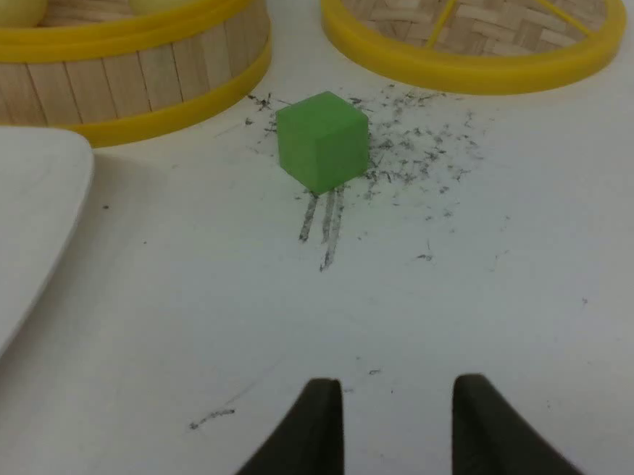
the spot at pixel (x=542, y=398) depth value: 24.4 cm.
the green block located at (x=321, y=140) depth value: 32.2 cm.
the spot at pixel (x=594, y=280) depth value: 28.9 cm.
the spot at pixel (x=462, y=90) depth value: 41.5 cm.
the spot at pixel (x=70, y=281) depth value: 30.0 cm.
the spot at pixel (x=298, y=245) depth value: 31.3 cm.
